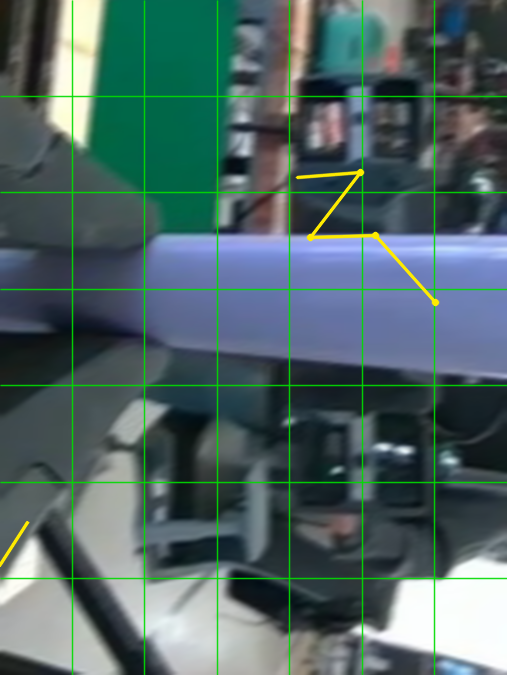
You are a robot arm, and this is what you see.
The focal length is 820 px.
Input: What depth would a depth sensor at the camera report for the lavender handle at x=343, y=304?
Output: 0.09 m
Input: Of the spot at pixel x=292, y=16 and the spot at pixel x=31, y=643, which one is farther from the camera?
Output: the spot at pixel x=31, y=643
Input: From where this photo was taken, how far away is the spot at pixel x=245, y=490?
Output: 2.43 m
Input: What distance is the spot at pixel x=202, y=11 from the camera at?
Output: 1.66 m
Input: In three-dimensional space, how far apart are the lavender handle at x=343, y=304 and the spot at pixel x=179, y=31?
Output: 1.72 m
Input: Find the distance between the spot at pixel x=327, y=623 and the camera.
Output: 2.53 m
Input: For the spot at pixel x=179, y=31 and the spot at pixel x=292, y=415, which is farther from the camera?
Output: the spot at pixel x=179, y=31
